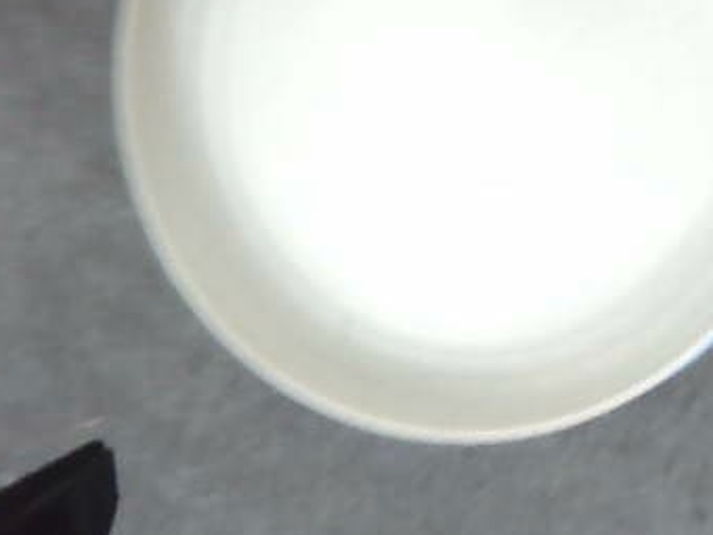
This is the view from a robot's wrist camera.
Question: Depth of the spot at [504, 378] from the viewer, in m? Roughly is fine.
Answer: roughly 0.29m

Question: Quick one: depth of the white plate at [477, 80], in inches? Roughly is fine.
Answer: roughly 11in

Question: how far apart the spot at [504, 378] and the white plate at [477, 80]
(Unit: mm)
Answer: roughly 93mm

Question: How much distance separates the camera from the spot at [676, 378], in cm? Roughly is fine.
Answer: roughly 28cm

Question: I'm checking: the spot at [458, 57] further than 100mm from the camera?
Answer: yep

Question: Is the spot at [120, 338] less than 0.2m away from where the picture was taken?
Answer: nope

